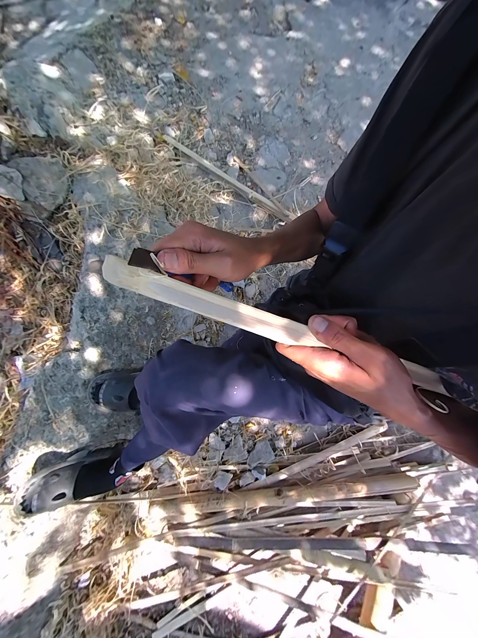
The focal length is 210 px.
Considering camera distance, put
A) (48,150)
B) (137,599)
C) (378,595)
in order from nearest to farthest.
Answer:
(378,595) → (137,599) → (48,150)

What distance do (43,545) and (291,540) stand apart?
819 millimetres

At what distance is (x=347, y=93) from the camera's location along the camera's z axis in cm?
116.9

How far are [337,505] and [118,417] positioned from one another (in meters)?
0.839

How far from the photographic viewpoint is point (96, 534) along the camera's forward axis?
0.766 m

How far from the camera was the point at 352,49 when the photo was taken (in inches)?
48.59

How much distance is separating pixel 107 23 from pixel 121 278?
2020 mm

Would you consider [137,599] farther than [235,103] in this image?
No

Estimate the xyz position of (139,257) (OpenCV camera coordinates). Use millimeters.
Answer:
(-81, -50, 171)

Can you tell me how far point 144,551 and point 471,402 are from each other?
1114 millimetres

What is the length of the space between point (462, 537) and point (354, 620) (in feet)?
1.568

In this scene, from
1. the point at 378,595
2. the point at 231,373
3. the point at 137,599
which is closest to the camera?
the point at 231,373

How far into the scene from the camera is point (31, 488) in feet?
2.065

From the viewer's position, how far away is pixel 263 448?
2.593 feet

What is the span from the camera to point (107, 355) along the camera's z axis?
76.2cm

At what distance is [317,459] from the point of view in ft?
2.532

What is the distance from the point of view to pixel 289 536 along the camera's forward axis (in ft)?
2.391

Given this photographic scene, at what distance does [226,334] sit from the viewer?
861mm

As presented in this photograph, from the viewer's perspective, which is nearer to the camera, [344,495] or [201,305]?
[201,305]

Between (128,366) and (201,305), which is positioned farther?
(128,366)

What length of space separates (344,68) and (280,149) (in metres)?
0.696

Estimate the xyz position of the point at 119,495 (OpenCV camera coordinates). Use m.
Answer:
(-0.442, 0.653, 0.784)

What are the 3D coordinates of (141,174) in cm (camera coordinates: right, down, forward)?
(-42.7, -63.2, 92.8)
